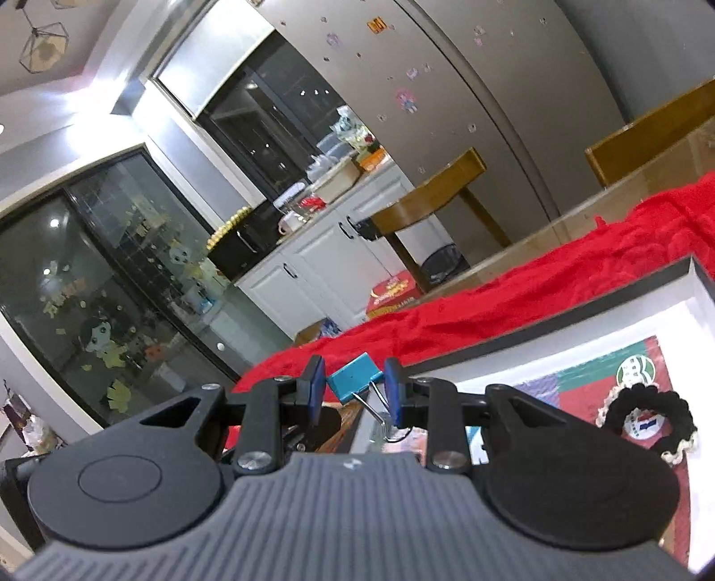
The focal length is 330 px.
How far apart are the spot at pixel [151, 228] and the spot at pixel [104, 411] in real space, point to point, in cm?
about 125.1 cm
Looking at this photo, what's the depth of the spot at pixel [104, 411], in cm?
about 118.7 cm
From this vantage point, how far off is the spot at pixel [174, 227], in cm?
about 211.6 cm
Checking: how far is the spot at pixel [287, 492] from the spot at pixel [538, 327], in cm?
about 23.1 cm
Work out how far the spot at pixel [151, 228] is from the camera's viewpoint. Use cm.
about 193.6 cm
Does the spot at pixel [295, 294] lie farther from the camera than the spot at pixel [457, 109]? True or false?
true
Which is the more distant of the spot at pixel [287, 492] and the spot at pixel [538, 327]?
the spot at pixel [538, 327]
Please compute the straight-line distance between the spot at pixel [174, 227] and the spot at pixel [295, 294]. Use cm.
about 102.4 cm
